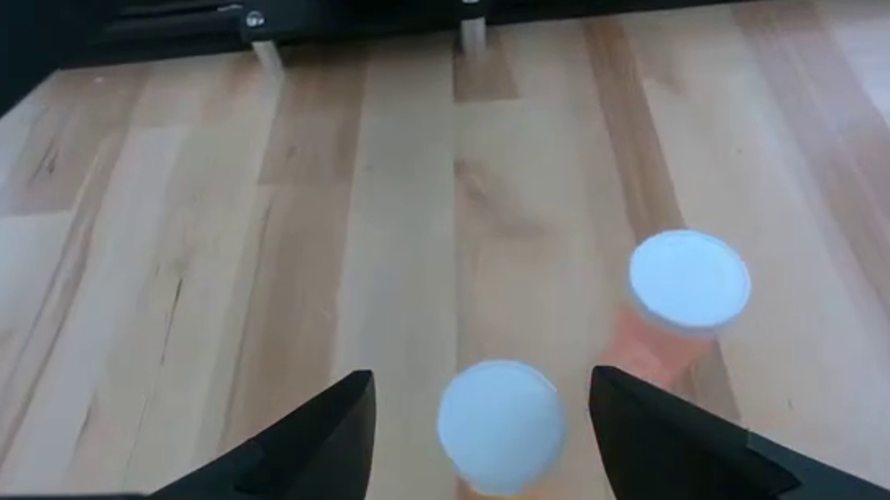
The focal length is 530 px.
Swiping on a touchscreen showing this image from the bottle located at (689, 272) straight over to the white cap located at (500, 417), would the swipe go left or right?
left
Which way should the wrist shift in the image, right or left, to go from hovering above the white cap located at (500, 417) to hovering above the bottle located at (689, 272)?
right
